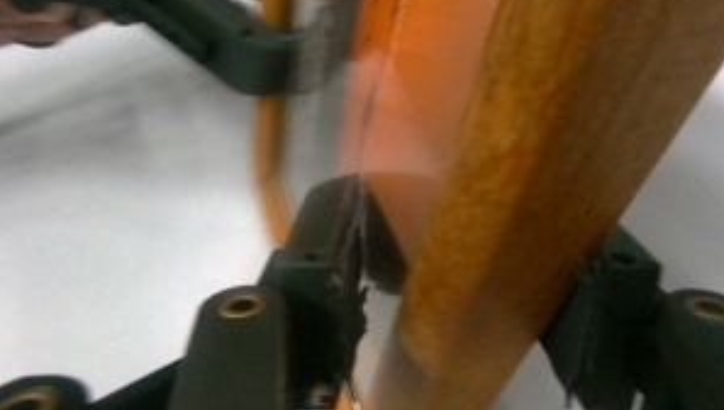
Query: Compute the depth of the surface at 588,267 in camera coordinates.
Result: I'd say 7.3 cm.
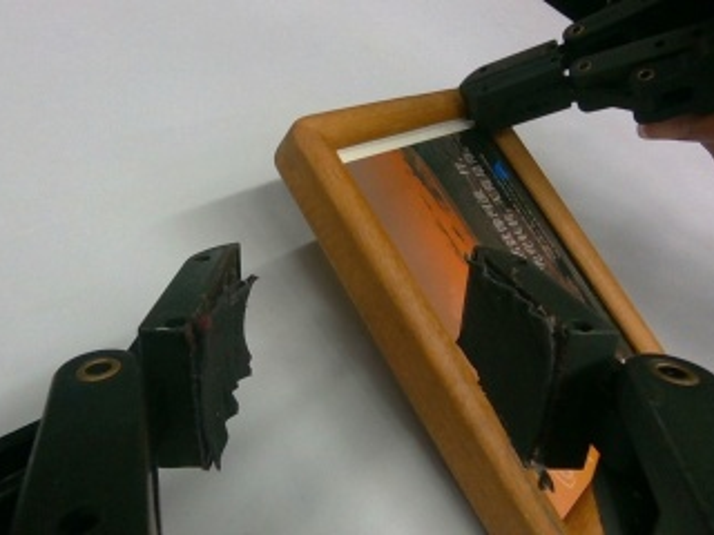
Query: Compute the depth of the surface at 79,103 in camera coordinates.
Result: I'd say 22.1 cm.
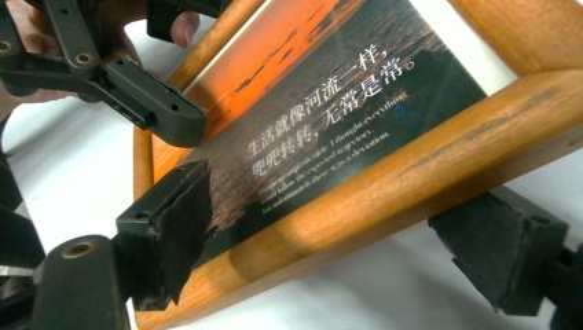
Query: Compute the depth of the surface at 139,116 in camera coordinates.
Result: I'd say 11.4 cm.
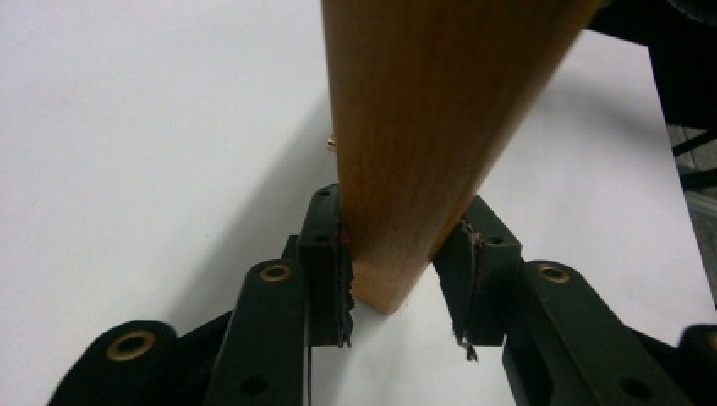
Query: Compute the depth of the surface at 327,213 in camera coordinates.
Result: I'd say 8.8 cm.
